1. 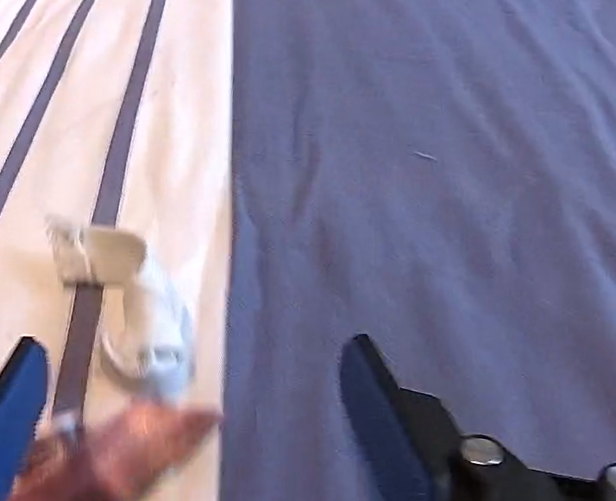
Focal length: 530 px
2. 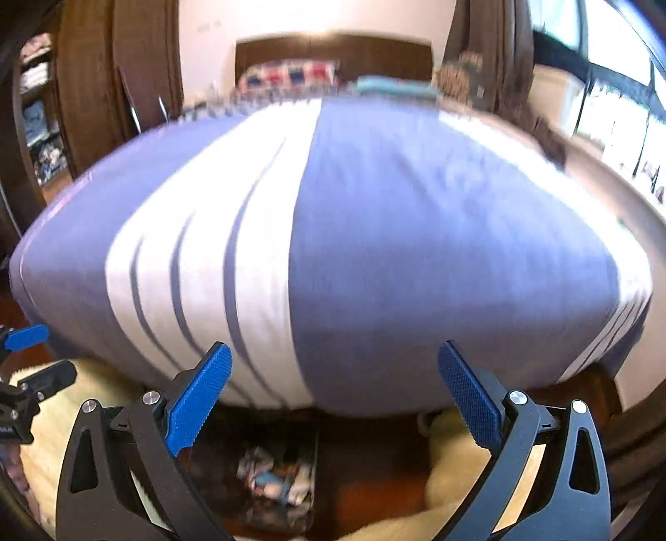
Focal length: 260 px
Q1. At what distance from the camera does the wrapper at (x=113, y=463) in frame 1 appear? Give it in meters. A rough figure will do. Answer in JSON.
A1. {"result_m": 0.13}

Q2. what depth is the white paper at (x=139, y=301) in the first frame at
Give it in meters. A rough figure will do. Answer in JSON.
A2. {"result_m": 0.14}

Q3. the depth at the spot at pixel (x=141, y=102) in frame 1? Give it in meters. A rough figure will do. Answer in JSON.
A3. {"result_m": 0.23}

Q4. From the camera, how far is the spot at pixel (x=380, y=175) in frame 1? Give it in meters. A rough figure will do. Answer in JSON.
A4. {"result_m": 0.20}

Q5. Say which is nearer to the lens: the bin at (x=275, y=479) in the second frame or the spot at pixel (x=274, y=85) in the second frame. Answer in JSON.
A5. {"result": "bin at (x=275, y=479) in the second frame"}

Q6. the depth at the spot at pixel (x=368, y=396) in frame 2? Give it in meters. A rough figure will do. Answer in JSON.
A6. {"result_m": 0.23}

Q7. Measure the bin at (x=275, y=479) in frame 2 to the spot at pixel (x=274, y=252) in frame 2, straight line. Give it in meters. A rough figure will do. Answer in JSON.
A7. {"result_m": 0.49}

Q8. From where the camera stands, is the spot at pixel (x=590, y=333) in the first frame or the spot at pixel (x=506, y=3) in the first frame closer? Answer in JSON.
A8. {"result": "spot at pixel (x=590, y=333) in the first frame"}

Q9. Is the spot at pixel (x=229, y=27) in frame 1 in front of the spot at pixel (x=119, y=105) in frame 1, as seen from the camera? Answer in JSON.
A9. {"result": false}

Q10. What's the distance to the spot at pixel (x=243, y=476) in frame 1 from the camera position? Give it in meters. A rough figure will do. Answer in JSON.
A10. {"result_m": 0.13}

